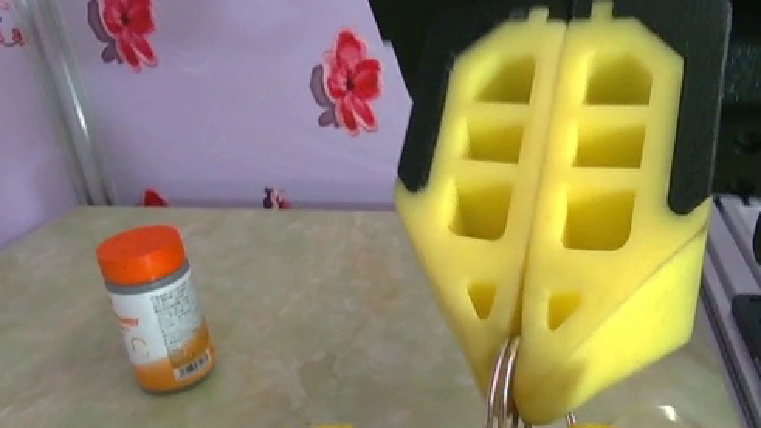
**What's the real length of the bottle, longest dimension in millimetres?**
Approx. 114 mm.

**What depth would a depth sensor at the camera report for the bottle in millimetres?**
Approx. 384 mm.

